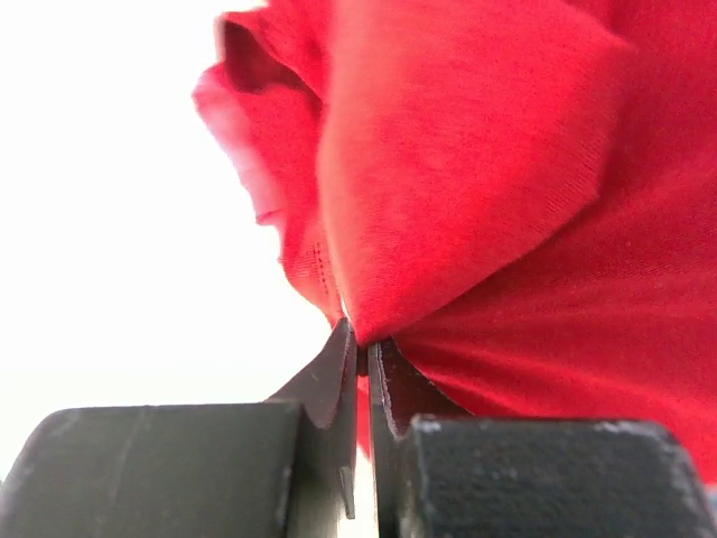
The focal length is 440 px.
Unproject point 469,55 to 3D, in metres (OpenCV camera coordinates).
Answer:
(0.034, -0.074, 0.146)

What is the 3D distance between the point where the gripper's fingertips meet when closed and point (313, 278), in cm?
4.4

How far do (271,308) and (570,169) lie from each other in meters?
0.227

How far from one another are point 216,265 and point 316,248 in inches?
7.16

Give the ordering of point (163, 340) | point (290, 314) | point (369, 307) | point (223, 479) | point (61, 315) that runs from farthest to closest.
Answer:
point (61, 315)
point (163, 340)
point (290, 314)
point (369, 307)
point (223, 479)

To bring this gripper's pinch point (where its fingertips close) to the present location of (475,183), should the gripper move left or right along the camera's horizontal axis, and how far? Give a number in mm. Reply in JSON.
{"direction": "right", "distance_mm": 36}

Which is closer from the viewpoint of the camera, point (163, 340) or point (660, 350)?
point (660, 350)

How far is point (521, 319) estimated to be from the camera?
15.8 centimetres

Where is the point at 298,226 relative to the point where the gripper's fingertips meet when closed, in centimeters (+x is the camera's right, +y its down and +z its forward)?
(-2.9, -3.9, 4.3)

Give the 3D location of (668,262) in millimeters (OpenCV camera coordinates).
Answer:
(97, -4, 141)

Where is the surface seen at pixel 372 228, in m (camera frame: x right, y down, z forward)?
(0.002, -0.015, 0.142)

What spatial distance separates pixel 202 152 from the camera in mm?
334

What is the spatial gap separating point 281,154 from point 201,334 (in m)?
0.218

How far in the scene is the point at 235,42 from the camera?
0.203 metres

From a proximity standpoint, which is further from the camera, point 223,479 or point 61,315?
point 61,315

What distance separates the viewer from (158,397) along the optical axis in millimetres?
410

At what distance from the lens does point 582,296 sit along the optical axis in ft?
0.496

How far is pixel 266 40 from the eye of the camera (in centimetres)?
19.8

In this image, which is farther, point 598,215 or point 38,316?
point 38,316

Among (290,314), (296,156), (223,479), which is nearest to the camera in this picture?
(223,479)

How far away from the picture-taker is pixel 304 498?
0.147 feet

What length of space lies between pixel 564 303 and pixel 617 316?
1.8 cm

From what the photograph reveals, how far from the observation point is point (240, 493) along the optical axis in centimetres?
3.0

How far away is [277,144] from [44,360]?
0.514m

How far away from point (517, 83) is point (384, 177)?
53 mm

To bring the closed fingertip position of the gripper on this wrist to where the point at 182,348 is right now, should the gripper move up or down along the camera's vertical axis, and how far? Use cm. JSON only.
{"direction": "down", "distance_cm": 4.4}

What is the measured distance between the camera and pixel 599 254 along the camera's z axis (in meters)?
0.147
